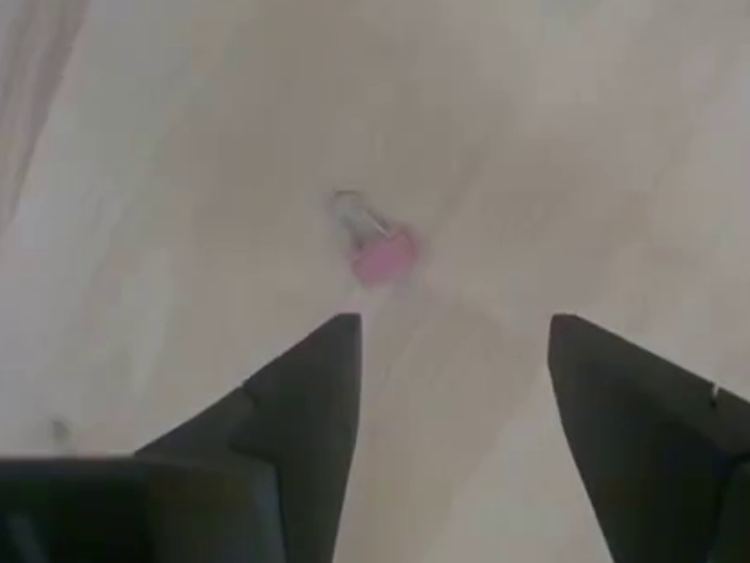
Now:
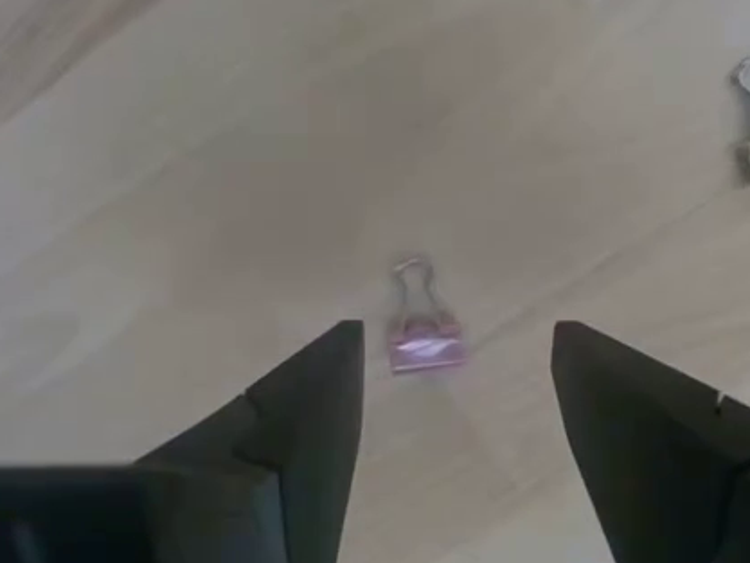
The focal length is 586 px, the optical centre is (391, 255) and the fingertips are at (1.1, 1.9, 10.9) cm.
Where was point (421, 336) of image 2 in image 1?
[374, 245]
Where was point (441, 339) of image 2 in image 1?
[391, 239]
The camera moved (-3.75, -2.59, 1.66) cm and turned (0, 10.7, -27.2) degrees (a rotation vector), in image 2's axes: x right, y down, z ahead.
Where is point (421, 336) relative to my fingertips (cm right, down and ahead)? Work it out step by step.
In image 1: (374, 245)
Lens distortion: small
Without the rotation = (374, 245) rotated by (0, -10.7, 27.2) degrees = (273, 212)
Disparity in x = 273 - 421 = -148 px
Pixels from centre = 273 - 391 = -118 px
Depth = (focal length × move right - pixels from centre × move ahead) / disparity = (586 × (-3.75) - (-118) × 1.66) / (-148) = (-2197.5 - (-195.88)) / (-148) = -2001.62 / (-148) = 13.5 cm
Right of the camera = (x - centre x) × depth / focal length = (421 - 391) × 13.5 / 586 = 0.7 cm
Down from the camera = (y - centre y) × depth / focal length = (336 - 255) × 13.5 / 586 = 1.9 cm
From the fingertips = (right, down, depth) - fingertips = (0.7, 1.9, 13.5) - (1.1, 1.9, 10.9) = (-0.4, 0.0, 2.6) cm
Between the fingers? no
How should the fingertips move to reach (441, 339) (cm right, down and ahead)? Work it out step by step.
In image 1: (391, 239)
Lens distortion: small
Without the rotation = (391, 239) rotated by (0, -10.7, 27.2) degrees = (292, 215)
Disparity in x = 292 - 441 = -149 px
Pixels from centre = 292 - 391 = -99 px
Depth = (focal length × move right - pixels from centre × move ahead) / disparity = (586 × (-3.75) - (-99) × 1.66) / (-149) = (-2197.5 - (-164.34)) / (-149) = -2033.16 / (-149) = 13.6 cm
Right of the camera = (x - centre x) × depth / focal length = (441 - 391) × 13.6 / 586 = 1.2 cm
Down from the camera = (y - centre y) × depth / focal length = (339 - 255) × 13.6 / 586 = 1.9 cm
From the fingertips = (right, down, depth) - fingertips = (1.2, 1.9, 13.6) - (1.1, 1.9, 10.9) = (0.1, 0.0, 2.7) cm
Between the fingers? no
